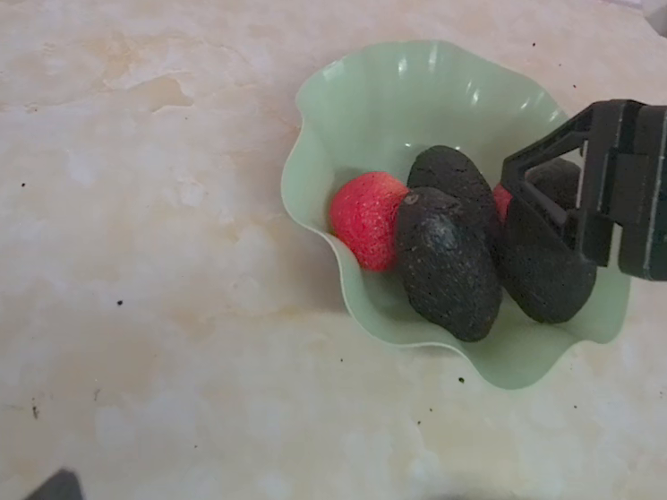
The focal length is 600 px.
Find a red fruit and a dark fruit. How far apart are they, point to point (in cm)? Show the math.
Red fruit: at (363, 207), depth ≈ 34.2 cm
Dark fruit: at (446, 267), depth ≈ 31.3 cm
Gap in the image plane ≈ 5.2 cm
Depth gap = 34.2 - 31.3 = 2.9 cm
Distance = √(gap in the image plane² + depth gap²) = √(5.2² + 2.9²) = 6.0 cm
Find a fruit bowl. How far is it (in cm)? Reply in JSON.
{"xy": [405, 95], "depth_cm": 42.6}
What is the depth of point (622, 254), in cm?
24.8
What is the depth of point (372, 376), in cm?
34.3
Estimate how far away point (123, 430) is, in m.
0.29
